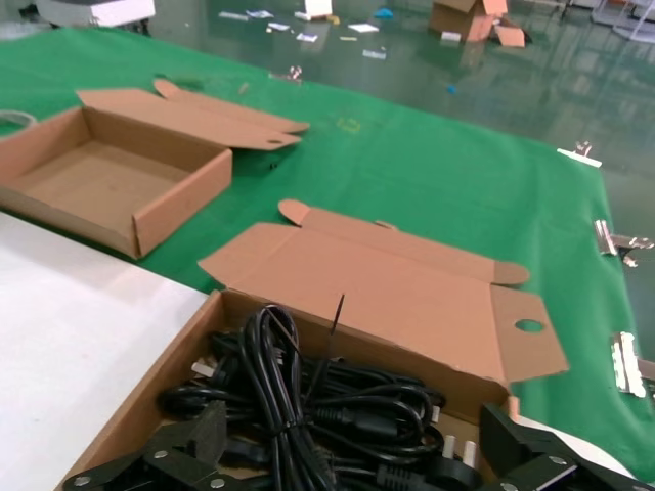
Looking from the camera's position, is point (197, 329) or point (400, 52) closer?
point (197, 329)

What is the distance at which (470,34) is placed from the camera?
12.835 feet

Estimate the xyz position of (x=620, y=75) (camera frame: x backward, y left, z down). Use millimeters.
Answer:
(-3736, -2743, -1632)

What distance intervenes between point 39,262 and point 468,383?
421mm

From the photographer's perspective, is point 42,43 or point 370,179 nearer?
point 370,179

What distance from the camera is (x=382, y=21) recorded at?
4.172 m

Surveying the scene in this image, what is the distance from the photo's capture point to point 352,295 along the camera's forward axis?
1.248 ft

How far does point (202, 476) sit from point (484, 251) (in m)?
0.464

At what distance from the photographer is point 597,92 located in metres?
3.355

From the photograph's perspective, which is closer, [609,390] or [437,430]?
[437,430]

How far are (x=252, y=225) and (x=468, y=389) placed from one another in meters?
0.288

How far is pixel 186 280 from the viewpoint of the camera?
41.2 cm

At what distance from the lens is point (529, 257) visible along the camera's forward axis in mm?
500

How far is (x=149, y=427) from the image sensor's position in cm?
27.7

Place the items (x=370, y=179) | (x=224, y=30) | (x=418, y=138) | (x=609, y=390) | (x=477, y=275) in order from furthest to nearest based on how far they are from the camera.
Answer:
1. (x=224, y=30)
2. (x=418, y=138)
3. (x=370, y=179)
4. (x=477, y=275)
5. (x=609, y=390)

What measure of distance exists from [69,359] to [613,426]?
1.528ft

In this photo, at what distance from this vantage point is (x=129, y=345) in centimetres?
34.6

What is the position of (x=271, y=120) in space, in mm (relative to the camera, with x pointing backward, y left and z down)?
(-690, 100, -221)

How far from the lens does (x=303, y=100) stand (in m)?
0.777

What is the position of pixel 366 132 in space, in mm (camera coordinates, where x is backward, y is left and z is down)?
(-705, -65, -203)

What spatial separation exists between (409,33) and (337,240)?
4204 millimetres

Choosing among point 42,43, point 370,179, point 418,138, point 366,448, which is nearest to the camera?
point 366,448

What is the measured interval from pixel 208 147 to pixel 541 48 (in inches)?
185.19
